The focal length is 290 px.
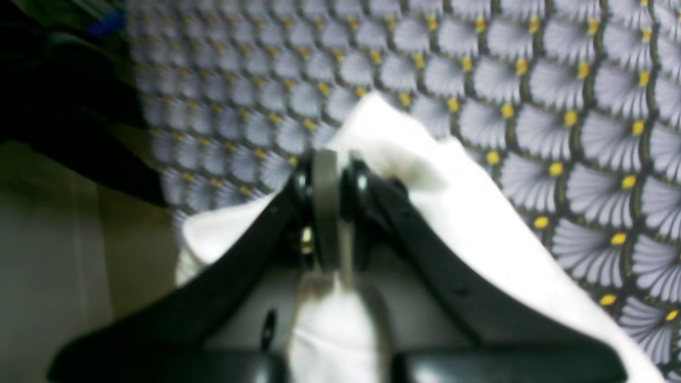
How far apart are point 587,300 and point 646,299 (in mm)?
20

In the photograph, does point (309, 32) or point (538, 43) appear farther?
point (309, 32)

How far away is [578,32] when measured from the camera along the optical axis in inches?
5.62

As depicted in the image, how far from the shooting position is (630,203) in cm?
12.2

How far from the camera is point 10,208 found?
43.89 inches

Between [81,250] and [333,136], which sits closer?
[333,136]

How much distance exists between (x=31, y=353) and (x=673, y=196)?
159.4 centimetres

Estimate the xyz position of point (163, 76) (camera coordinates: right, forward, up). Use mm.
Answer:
(-153, 248, 99)

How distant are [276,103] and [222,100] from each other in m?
0.048

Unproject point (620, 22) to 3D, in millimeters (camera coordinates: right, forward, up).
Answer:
(134, 137, 81)

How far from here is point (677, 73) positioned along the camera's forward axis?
0.126 metres

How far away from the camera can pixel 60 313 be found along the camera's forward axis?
3.605ft

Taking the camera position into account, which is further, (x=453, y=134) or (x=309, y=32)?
(x=309, y=32)

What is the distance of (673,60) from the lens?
0.127 metres

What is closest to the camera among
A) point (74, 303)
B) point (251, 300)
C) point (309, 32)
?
point (251, 300)

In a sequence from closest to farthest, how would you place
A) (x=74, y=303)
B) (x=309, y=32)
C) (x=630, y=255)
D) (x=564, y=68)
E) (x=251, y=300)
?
(x=251, y=300) → (x=630, y=255) → (x=564, y=68) → (x=309, y=32) → (x=74, y=303)

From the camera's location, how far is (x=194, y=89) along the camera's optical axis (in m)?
0.233

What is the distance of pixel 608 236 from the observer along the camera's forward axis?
0.122 m

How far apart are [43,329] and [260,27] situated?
4.753 ft

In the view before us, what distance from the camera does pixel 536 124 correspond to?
14.2 cm

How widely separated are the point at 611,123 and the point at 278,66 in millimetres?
195

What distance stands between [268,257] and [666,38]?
0.196 metres

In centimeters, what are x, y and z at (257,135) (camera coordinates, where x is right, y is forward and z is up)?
(-5.9, 20.3, 3.9)
